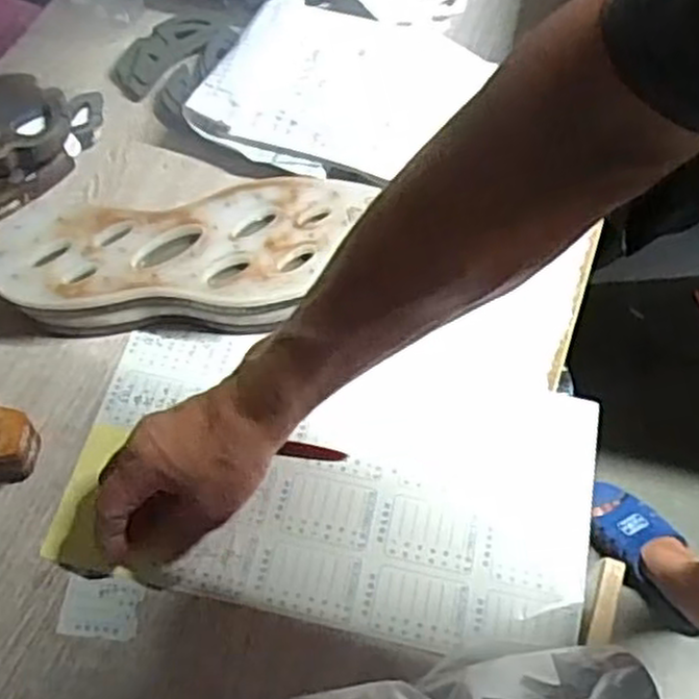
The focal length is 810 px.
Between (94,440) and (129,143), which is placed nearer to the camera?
(94,440)

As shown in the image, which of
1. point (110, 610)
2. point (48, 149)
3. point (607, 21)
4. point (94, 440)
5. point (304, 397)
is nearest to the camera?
point (607, 21)

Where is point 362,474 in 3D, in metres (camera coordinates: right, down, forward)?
(0.008, 0.086, 0.560)

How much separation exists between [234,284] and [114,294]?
0.087 m

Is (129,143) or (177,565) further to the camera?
(129,143)

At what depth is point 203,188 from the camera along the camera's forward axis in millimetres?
704

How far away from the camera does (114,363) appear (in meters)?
0.602

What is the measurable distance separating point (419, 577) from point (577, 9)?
13.70 inches

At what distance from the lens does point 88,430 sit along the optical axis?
572 millimetres

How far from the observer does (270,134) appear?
0.700 meters

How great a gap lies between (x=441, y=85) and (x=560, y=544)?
43.5cm

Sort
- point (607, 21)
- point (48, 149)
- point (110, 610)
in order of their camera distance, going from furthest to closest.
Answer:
point (48, 149), point (110, 610), point (607, 21)

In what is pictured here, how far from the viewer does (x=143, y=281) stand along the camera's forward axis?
0.583 metres

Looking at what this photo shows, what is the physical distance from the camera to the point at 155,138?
731 millimetres

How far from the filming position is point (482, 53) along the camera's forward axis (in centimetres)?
79.1

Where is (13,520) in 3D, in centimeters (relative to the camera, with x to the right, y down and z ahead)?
(-22.7, 11.5, 53.6)

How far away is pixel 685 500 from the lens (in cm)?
133.0

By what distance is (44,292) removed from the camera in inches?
22.66

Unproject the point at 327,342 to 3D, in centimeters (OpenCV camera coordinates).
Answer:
(-1.2, -0.4, 42.7)

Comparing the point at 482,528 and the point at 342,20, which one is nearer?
the point at 482,528

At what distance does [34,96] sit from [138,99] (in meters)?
0.096

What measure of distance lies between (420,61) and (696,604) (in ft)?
2.953

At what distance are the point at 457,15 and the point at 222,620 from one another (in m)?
0.616
